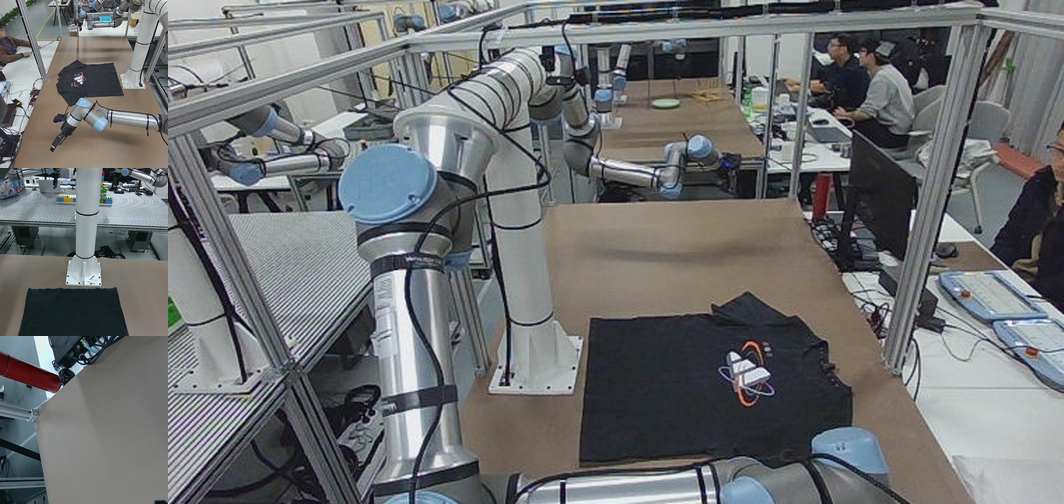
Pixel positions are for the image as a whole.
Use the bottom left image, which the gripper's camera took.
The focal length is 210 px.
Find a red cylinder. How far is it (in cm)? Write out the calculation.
Location: (23, 370)
Endpoints: (21, 382), (29, 363)
Apparent size = √((29 − 21)² + (382 − 363)²) = 21 px
Physical size ≈ 6.3 cm
Depth = focal length × physical size / apparent size = 210 × 6.3 / 21 = 63.0 cm
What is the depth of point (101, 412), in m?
0.513
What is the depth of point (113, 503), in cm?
45.6
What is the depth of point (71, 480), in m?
0.563
